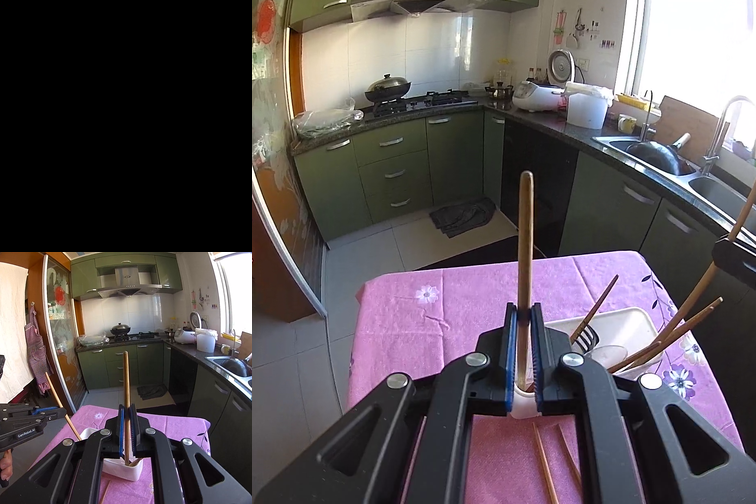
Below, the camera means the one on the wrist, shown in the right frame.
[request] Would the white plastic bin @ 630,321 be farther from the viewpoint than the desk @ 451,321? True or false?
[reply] False.
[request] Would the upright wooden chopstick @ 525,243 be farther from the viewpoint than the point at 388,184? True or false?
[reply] False.
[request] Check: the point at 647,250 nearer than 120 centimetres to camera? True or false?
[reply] True.
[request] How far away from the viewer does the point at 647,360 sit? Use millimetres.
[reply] 185 millimetres, roughly.
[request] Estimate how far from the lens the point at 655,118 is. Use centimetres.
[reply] About 100.5 centimetres from the camera.
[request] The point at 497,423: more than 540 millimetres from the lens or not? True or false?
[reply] False.
